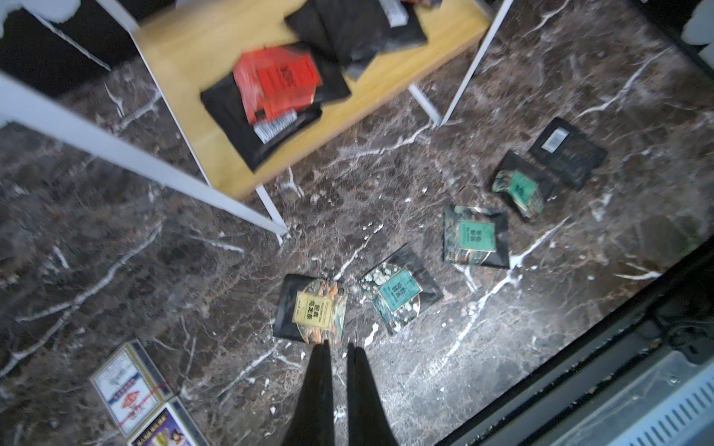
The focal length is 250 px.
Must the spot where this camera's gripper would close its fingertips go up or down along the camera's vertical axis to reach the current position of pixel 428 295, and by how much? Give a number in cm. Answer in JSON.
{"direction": "down", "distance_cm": 4.9}

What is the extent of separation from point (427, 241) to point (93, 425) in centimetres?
48.9

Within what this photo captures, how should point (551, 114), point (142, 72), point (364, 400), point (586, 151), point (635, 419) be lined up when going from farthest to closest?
point (142, 72) > point (551, 114) > point (586, 151) > point (635, 419) > point (364, 400)

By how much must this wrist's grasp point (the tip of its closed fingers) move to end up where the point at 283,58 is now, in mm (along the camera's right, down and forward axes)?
(-59, -182, 126)

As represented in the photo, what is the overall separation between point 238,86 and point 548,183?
414 millimetres

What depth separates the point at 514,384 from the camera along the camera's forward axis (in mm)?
319

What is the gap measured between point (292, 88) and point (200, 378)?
0.353 meters

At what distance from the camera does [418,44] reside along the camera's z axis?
0.739ft

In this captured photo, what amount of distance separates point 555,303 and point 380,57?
359 mm

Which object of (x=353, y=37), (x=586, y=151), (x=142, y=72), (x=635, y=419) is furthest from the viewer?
(x=142, y=72)

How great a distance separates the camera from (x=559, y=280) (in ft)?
1.102

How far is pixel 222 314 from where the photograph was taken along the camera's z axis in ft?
1.121

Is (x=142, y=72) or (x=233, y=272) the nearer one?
(x=233, y=272)

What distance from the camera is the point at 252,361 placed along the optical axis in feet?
1.079

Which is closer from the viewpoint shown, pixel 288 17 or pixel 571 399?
pixel 288 17

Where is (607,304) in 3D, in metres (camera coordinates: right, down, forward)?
(0.335, 0.107, 0.326)

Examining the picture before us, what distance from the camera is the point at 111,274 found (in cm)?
35.9

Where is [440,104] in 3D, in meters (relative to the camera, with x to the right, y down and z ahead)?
(0.142, -0.166, 0.396)

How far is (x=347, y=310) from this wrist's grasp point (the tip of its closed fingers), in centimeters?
25.2

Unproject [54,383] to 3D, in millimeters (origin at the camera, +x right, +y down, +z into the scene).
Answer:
(-393, 208, 331)

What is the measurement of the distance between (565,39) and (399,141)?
32.6 cm

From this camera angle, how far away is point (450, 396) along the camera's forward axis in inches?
12.29

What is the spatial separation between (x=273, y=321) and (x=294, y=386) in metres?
0.081

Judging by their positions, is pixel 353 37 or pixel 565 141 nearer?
pixel 353 37

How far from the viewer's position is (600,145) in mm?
372

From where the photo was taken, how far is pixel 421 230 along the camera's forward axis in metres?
0.357

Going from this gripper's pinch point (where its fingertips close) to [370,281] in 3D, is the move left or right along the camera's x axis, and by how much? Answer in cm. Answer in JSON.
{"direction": "right", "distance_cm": 2.6}
